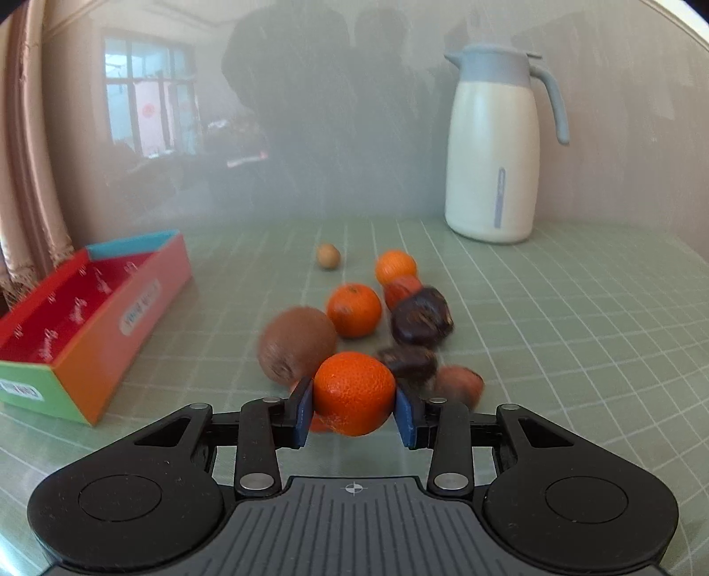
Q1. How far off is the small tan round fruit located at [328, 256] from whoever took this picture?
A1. 34.6 centimeters

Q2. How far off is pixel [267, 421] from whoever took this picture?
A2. 8.6 centimeters

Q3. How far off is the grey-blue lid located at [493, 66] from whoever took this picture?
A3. 29.2 centimeters

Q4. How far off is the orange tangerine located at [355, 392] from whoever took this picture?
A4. 11.8 centimeters

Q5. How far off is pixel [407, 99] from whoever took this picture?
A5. 41.6 centimeters

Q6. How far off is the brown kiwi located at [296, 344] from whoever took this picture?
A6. 19.5 centimeters

